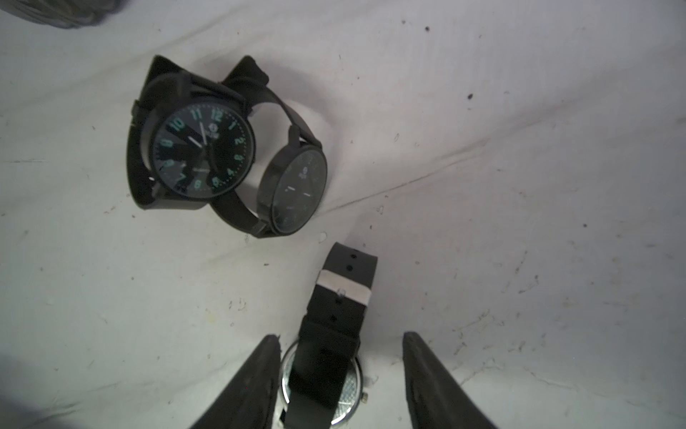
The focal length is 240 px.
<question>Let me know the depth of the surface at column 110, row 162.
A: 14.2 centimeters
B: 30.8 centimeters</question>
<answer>A</answer>
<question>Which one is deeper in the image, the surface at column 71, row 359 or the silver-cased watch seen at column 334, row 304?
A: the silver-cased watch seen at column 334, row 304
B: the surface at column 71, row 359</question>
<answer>B</answer>
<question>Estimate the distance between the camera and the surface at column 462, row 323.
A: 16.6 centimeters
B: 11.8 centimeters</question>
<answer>B</answer>
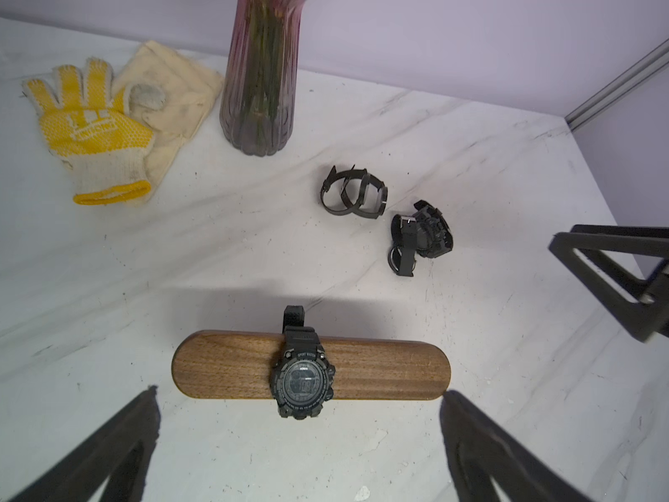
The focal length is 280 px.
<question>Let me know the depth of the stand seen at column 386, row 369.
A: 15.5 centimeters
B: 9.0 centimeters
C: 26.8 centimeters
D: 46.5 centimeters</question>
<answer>C</answer>
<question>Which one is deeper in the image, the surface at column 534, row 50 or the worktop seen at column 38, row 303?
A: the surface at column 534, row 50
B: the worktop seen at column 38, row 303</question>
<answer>A</answer>
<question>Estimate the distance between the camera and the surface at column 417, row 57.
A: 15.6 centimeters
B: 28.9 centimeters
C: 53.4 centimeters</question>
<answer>C</answer>
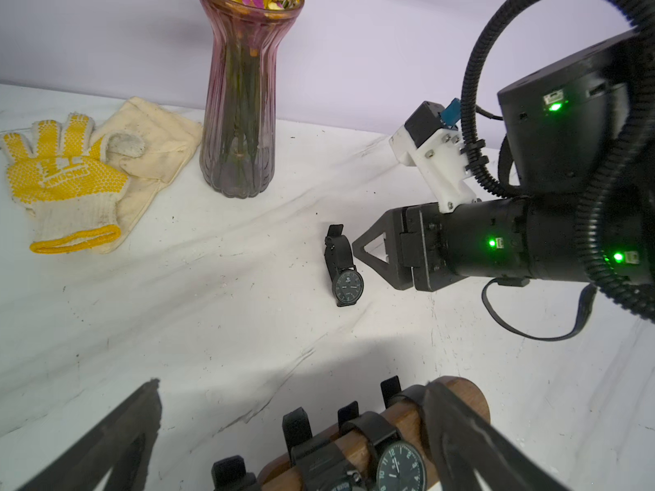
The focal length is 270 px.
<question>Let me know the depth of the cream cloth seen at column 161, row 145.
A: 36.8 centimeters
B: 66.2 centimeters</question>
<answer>A</answer>
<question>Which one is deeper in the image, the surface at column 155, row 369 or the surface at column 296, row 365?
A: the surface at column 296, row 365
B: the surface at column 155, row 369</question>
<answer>A</answer>
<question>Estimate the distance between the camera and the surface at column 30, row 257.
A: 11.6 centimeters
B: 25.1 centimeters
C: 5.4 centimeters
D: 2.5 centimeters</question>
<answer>B</answer>
